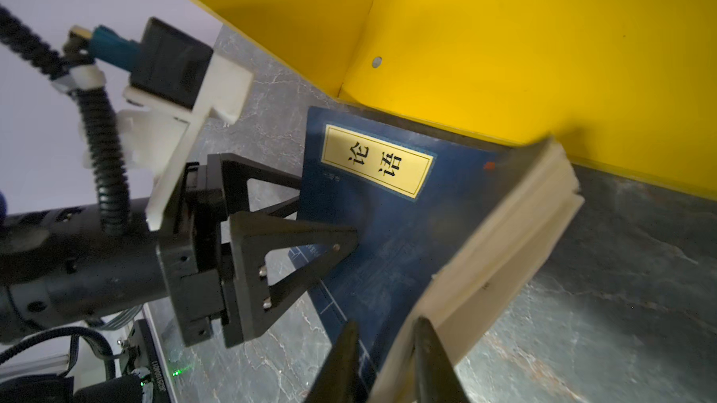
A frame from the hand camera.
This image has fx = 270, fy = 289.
1. What depth would a depth sensor at the camera report for the pale-yellow label?
Approximately 182 millimetres
2. Please tell me if, in the camera image, the end effector must shift up or down to be aimed at the pale-yellow label.
Up
3. Looking at the image, how far left or right of the fingertips is the pale-yellow label?
Right: 7 millimetres
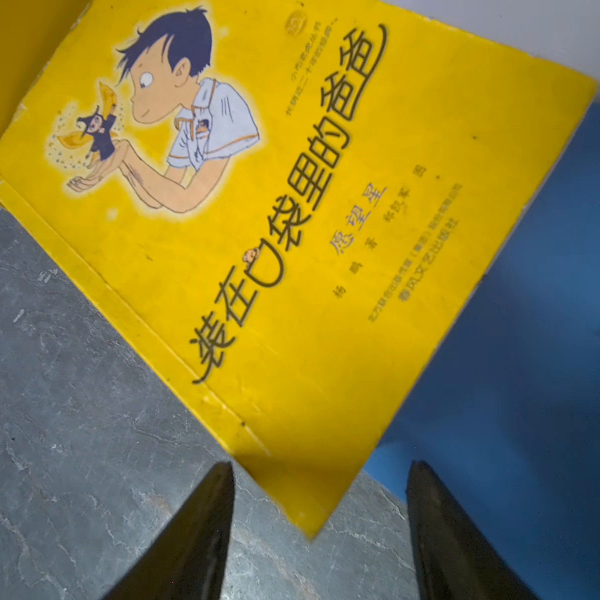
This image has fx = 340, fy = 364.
4. What depth would a depth sensor at the camera report for the cover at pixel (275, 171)?
Approximately 112 millimetres
5. Please tell me if, in the camera image, the end effector must shift up or down to be aimed at the cartoon boy at pixel (165, 61).
Up
6. Looking at the image, how far left or right of the fingertips is the cartoon boy at pixel (165, 61)?
Left: 63 millimetres
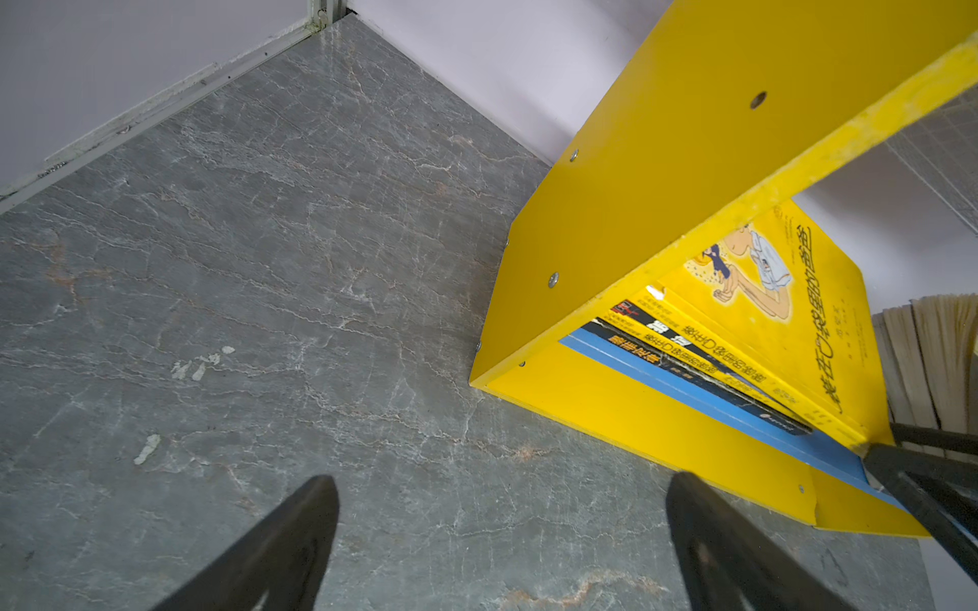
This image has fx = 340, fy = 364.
7. What depth would a depth sensor at the camera report for the cartoon boy?
Approximately 216 millimetres
8. Please tell me if, in the camera image, the end effector must shift up or down to be aimed at the cartoon boy.
Up
9. Looking at the image, how far left or right of the fingertips is the cartoon boy?
Right: 159 millimetres
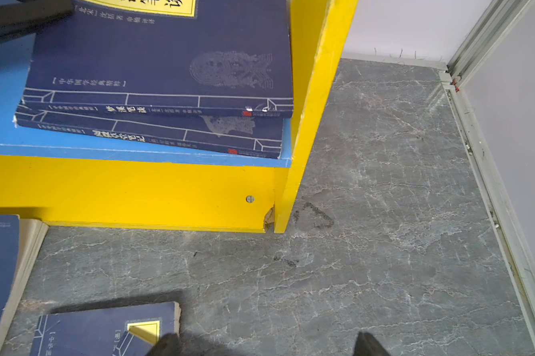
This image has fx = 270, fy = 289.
10. What depth would a depth sensor at the camera report for the navy book at pixel (77, 338)?
Approximately 253 millimetres
11. Looking at the image, how far left or right of the fingertips is the navy book at pixel (77, 338)?
Left: 178 millimetres
